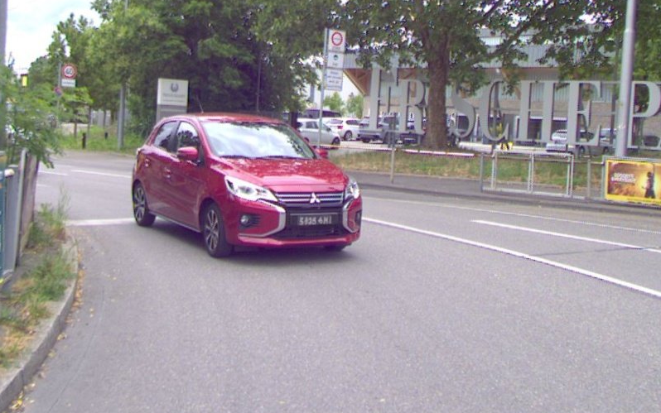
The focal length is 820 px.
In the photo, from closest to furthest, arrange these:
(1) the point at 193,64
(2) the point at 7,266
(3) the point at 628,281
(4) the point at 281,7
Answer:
1. (2) the point at 7,266
2. (3) the point at 628,281
3. (4) the point at 281,7
4. (1) the point at 193,64

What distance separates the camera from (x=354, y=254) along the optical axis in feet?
29.3

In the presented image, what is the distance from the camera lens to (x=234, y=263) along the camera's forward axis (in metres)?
8.17

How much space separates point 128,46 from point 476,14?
14.8m

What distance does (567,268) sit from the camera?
28.5ft

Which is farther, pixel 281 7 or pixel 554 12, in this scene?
pixel 554 12

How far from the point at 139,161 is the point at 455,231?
4.24 m

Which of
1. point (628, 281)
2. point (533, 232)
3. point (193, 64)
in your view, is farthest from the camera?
point (193, 64)

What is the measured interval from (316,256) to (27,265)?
9.97ft

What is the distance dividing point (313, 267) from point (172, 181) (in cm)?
246

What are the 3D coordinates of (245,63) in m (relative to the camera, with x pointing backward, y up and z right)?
(-44.55, 7.55, -4.69)

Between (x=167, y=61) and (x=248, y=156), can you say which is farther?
(x=167, y=61)

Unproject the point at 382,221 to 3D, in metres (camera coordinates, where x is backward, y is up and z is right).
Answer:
(-11.74, -0.19, 0.70)

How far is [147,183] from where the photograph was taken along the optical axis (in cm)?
1041

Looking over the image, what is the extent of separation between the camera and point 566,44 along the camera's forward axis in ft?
100

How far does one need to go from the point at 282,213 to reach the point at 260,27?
63.4 feet

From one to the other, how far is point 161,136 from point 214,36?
84.5 feet

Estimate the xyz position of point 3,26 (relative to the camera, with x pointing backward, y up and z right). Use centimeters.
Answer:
(-745, 165, -311)

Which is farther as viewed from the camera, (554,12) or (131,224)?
(554,12)

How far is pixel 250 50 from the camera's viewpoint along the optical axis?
44.5m

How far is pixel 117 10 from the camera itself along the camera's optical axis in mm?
36191

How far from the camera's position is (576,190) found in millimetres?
20314

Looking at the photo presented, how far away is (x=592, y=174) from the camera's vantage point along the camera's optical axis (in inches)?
881
